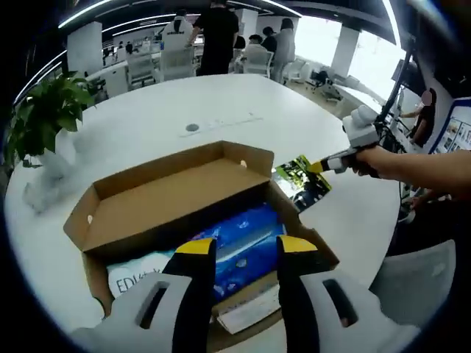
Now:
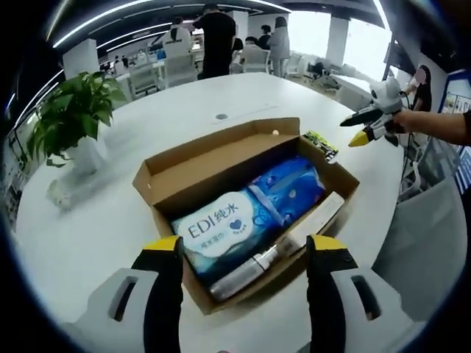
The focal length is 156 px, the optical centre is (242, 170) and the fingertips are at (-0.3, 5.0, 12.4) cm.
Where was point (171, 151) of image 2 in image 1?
[124, 173]
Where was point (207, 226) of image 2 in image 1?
[131, 285]
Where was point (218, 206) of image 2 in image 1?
[145, 265]
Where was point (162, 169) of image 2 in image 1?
[114, 192]
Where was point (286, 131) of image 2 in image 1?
[256, 167]
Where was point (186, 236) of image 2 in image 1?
[115, 288]
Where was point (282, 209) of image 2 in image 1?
[226, 280]
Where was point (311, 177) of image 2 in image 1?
[270, 247]
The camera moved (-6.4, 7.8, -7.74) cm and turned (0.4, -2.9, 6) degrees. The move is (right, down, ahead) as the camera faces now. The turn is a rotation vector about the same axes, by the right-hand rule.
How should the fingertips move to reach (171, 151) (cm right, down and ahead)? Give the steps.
Match in image 1: (124, 173)
Lens distortion: too large to triangulate
Estimated depth ≈ 31.8 cm
Right of the camera ≈ -15.7 cm
Down from the camera ≈ -4.3 cm
Offset = (right, down, depth) - fingertips = (-15.7, -4.3, 31.8) - (-0.3, 5.0, 12.4) = (-15.4, -9.3, 19.4) cm
If I closed now, would that point be between the fingertips? no
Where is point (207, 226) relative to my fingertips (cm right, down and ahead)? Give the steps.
Match in image 1: (131, 285)
Lens distortion: too large to triangulate
Estimated depth ≈ 19.3 cm
Right of the camera ≈ -4.5 cm
Down from the camera ≈ 7.4 cm
Offset = (right, down, depth) - fingertips = (-4.5, 7.4, 19.3) - (-0.3, 5.0, 12.4) = (-4.2, 2.4, 6.9) cm
If I closed now, would that point be between the fingertips? no
